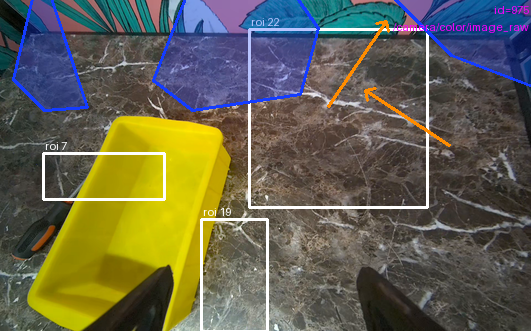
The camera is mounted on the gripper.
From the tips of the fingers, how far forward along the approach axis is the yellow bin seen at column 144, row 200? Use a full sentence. The along-axis distance from the fingertips to the yellow bin seen at column 144, row 200 works out to 19.1 cm.
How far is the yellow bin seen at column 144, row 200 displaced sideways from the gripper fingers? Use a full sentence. The off-center distance of the yellow bin seen at column 144, row 200 from the gripper centerline is 19.2 cm to the left.
